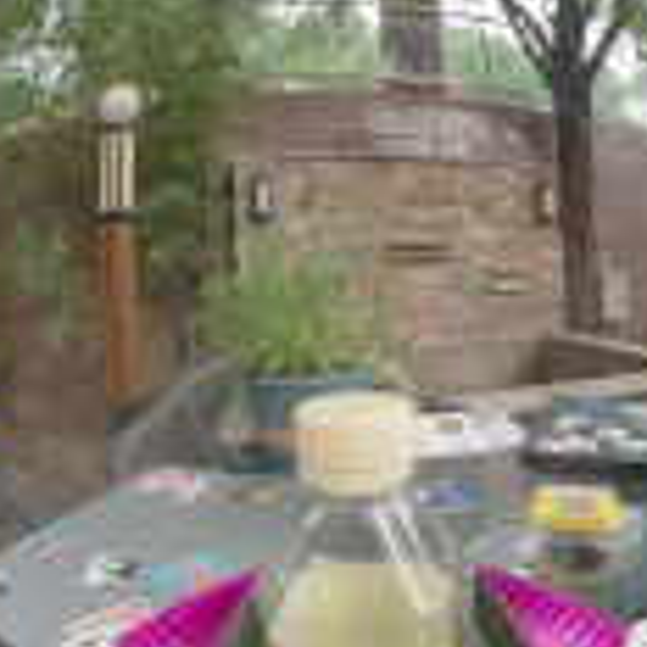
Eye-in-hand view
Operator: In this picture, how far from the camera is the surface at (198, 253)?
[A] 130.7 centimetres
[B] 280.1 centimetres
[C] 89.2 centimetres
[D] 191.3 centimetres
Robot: B
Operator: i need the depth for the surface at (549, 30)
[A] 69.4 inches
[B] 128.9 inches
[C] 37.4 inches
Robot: B
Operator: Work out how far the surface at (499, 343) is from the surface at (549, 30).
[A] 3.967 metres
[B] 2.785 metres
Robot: B
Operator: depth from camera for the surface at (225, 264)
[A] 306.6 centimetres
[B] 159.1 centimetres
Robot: A
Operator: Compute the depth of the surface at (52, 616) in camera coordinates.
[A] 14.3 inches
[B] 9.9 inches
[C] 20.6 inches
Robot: B
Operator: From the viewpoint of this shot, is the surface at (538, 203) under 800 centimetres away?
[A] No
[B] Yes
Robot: B
